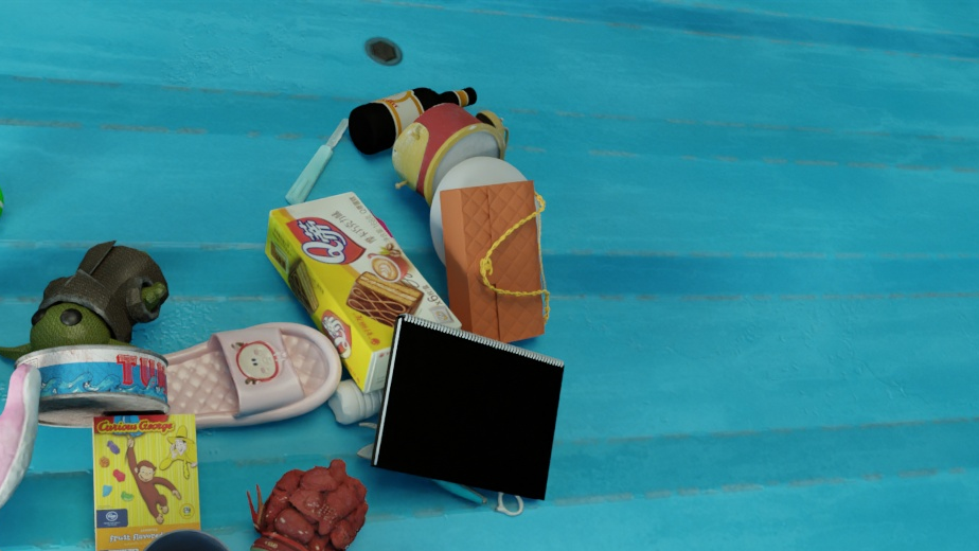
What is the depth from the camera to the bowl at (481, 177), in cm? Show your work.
Edges: (435, 251), (518, 169)
True span across the line of sight ~ 13.4 cm
Span in pixels = sqrt((518 - 435)**2 + (251 - 169)**2) = 117 px
Focal length ~ 970 px
Distance from the camera = focal length * true span / span in pixels = 970 * 13.4 / 117 = 111.1 cm
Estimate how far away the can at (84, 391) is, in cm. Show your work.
Edges: (18, 364), (164, 358)
True span across the line of sight ~ 12.9 cm
Span in pixels = sqrt((164 - 18)**2 + (364 - 358)**2) = 146 px
Distance from the camera = focal length * true span / span in pixels = 970 * 12.9 / 146 = 85.7 cm
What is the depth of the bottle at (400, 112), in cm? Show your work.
Edges: (349, 135), (475, 91)
True span across the line of sight ~ 16.9 cm
Span in pixels = sqrt((475 - 349)**2 + (135 - 91)**2) = 133 px
Distance from the camera = focal length * true span / span in pixels = 970 * 16.9 / 133 = 123.3 cm
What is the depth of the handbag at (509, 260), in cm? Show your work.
Edges: (488, 185), (502, 342)
True span across the line of sight ~ 17.4 cm
Span in pixels = sqrt((502 - 488)**2 + (342 - 185)**2) = 158 px
Distance from the camera = focal length * true span / span in pixels = 970 * 17.4 / 158 = 106.8 cm
